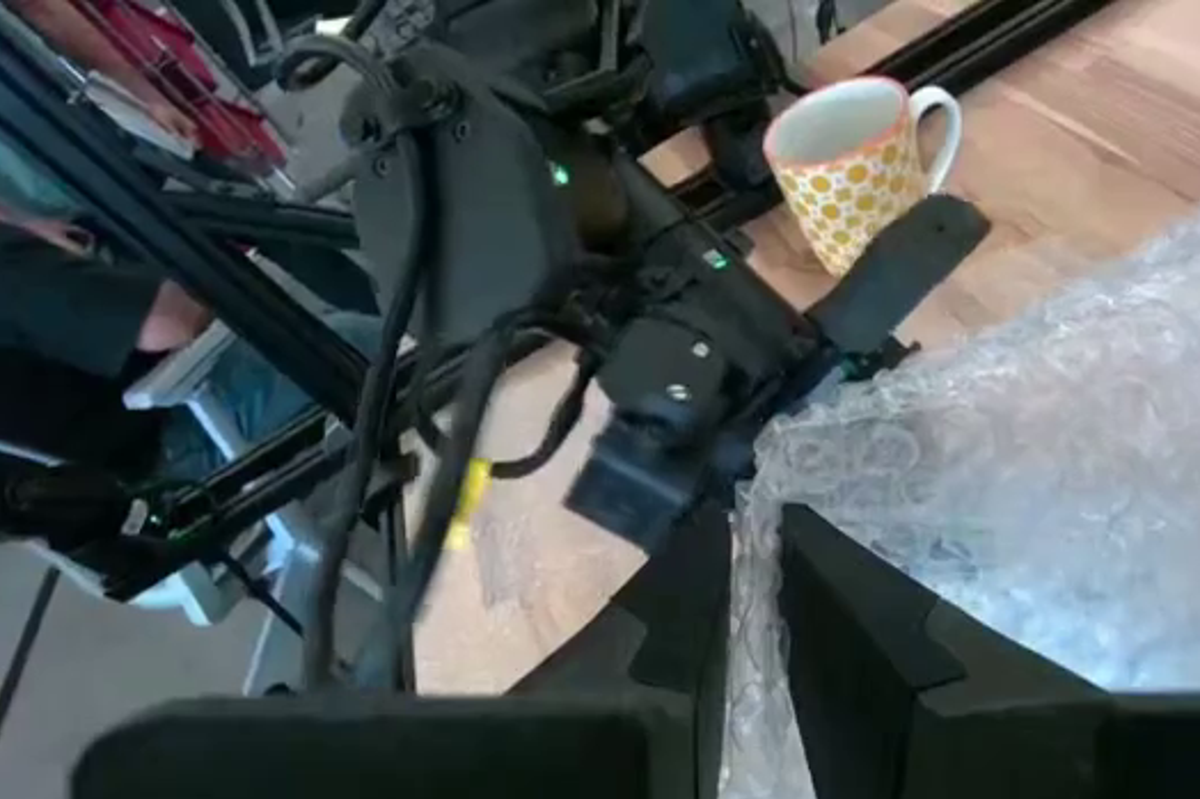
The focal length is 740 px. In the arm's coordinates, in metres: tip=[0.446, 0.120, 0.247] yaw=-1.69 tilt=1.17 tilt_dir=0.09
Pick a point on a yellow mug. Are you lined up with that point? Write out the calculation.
Yellow mug: at (857, 168)
Going straight down, the gripper lands: below the image
Gap right in the image ≈ 0.024 m
Gap up in the image ≈ 0.308 m
Image right, in the arm's axes = (cos(yaw), sin(yaw)) = (cos(-1.69), sin(-1.69)) = (-0.119, -0.993)
Image up, in the arm's axes = (-sin(yaw), cos(yaw)) = (0.993, -0.119)
Move = gap right · image right + gap up · image up = 0.024 · (-0.119, -0.993) + 0.308 · (0.993, -0.119) = (0.303, -0.060) m
Target = tip + move = (0.446, 0.120) + (0.303, -0.060) = (0.749, 0.060) m
Length of the move = √(0.303² + (-0.060)²) = 0.309 m
Lined up (within 0.02 m)? 0.309 ≥ 0.02, so no
